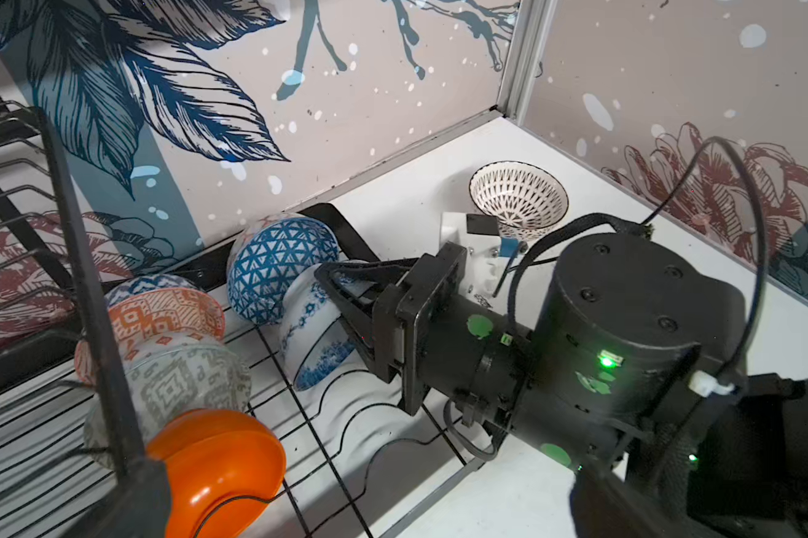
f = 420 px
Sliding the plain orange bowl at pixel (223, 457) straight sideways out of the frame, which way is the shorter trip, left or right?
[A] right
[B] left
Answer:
[B] left
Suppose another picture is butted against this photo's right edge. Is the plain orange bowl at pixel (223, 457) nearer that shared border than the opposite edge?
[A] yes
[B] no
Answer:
[B] no
